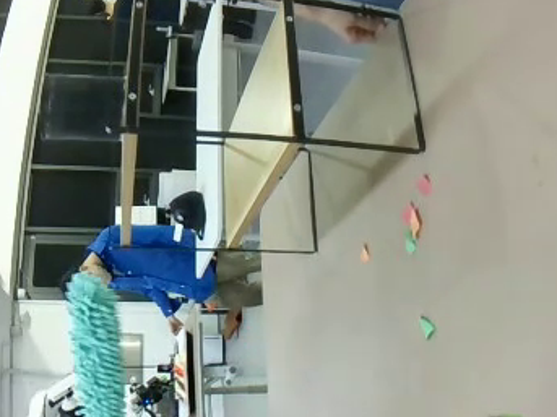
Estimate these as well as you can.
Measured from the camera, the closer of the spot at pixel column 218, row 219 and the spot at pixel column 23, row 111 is the spot at pixel column 218, row 219.
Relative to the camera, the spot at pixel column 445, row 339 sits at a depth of 2.0 ft.
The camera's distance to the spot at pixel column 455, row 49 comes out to 2.0 ft.
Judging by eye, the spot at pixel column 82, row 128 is 16.7 ft from the camera.
